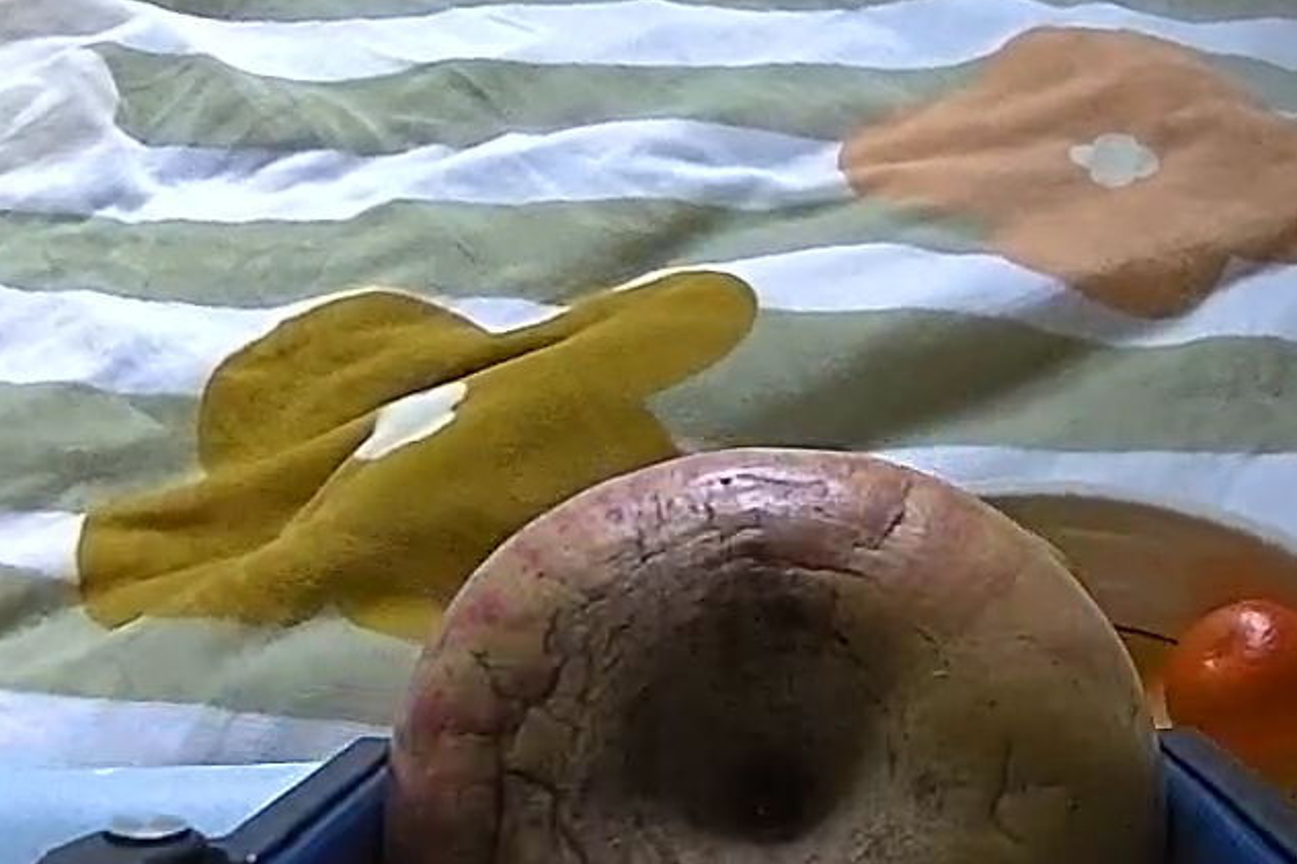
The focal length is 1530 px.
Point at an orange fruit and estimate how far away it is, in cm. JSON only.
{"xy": [1252, 674], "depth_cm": 29.7}
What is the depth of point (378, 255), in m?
0.75
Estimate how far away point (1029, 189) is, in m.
0.80
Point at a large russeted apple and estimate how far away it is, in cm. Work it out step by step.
Pixel: (774, 766)
Endpoints: (388, 817), (1162, 817)
Apparent size = 1162 - 388 = 774 px
Real size ≈ 6.5 cm
Distance from the camera = focal length × real size / apparent size = 1530 × 6.5 / 774 = 12.8 cm
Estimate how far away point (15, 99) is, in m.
0.83
